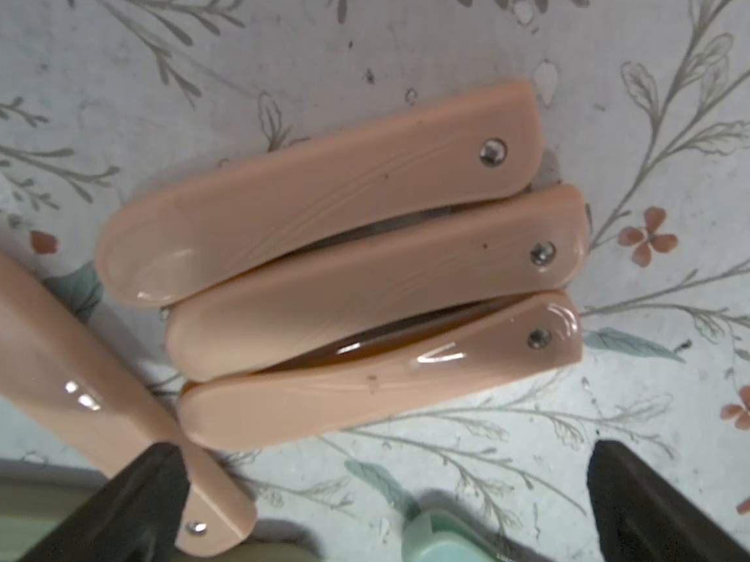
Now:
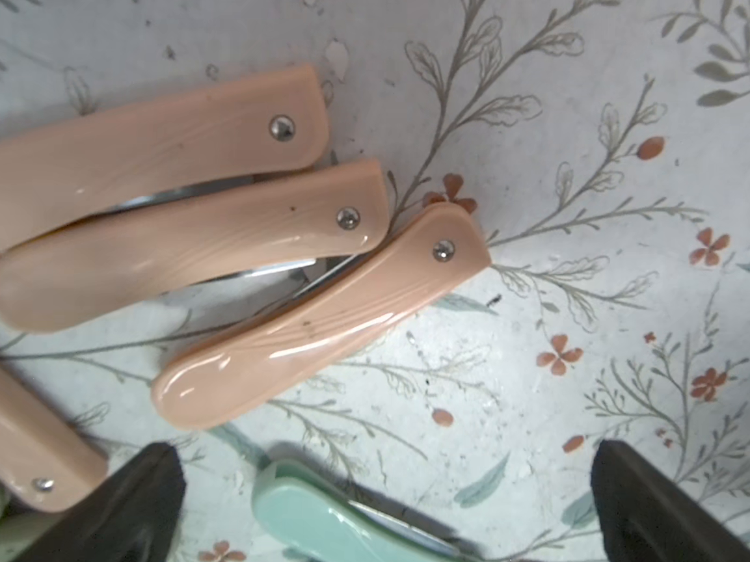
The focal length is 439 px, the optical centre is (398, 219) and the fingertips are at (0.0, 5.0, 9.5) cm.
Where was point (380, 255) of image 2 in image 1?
[565, 295]
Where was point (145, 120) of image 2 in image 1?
[349, 150]
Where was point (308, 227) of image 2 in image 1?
[498, 265]
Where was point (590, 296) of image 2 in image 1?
out of view
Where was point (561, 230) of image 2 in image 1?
out of view
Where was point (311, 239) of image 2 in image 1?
[501, 277]
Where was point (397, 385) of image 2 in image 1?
[564, 435]
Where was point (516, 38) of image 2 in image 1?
[746, 58]
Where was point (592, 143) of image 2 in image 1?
out of view
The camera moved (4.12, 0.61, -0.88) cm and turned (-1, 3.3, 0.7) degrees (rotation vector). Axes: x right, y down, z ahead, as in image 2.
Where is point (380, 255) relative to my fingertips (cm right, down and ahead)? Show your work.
In image 1: (565, 295)
Lens distortion: small
Without the rotation = (565, 295) rotated by (1, -3.3, -0.7) degrees = (537, 284)
Shift in x = 537 - 380 = 157 px
Pixels from centre = 537 - 398 = 139 px
Depth = (focal length · move right - pixels from centre · move ahead) / shift = (439 · 4.12 - 139 · (-0.88)) / 157 = (1808.68 - (-122.32)) / 157 = 1931 / 157 = 12.3 cm
Right of the camera = (x - centre x) · depth / focal length = (380 - 398) · 12.3 / 439 = -0.5 cm
Down from the camera = (y - centre y) · depth / focal length = (255 - 219) · 12.3 / 439 = 1.0 cm
From the fingertips = (right, down, depth) - fingertips = (-0.5, 1.0, 12.3) - (0.0, 5.0, 9.5) = (-0.5, -4.0, 2.8) cm
Between the fingers? no
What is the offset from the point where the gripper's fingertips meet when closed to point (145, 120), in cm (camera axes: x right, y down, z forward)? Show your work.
In image 1: (349, 150)
Lens distortion: small
Without the rotation = (349, 150) rotated by (1, -3.3, -0.7) degrees = (322, 142)
Shift in x = 322 - 145 = 177 px
Pixels from centre = 322 - 398 = -76 px
Depth = (focal length · move right - pixels from centre · move ahead) / shift = (439 · 4.12 - (-76) · (-0.88)) / 177 = (1808.68 - 66.88) / 177 = 1741.8 / 177 = 9.8 cm
Right of the camera = (x - centre x) · depth / focal length = (145 - 398) · 9.8 / 439 = -5.6 cm
Down from the camera = (y - centre y) · depth / focal length = (120 - 219) · 9.8 / 439 = -2.2 cm
From the fingertips = (right, down, depth) - fingertips = (-5.6, -2.2, 9.8) - (0.0, 5.0, 9.5) = (-5.6, -7.2, 0.3) cm
Between the fingers? no
